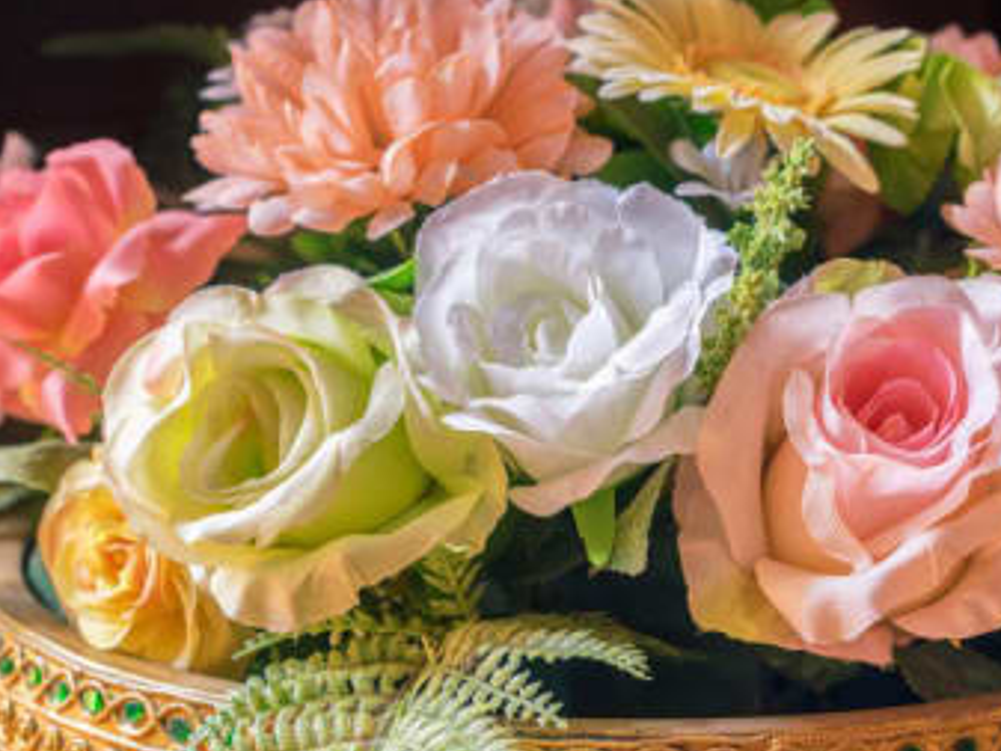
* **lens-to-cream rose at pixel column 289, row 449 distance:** 0.54 metres
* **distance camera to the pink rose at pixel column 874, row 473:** 0.51 metres
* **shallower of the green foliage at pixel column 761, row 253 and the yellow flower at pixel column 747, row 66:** the green foliage
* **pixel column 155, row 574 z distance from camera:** 0.58 metres
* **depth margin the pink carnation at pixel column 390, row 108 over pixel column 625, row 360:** 0.10 metres
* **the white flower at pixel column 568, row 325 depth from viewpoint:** 0.54 metres
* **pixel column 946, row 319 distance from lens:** 0.53 metres
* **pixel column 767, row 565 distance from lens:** 0.53 metres
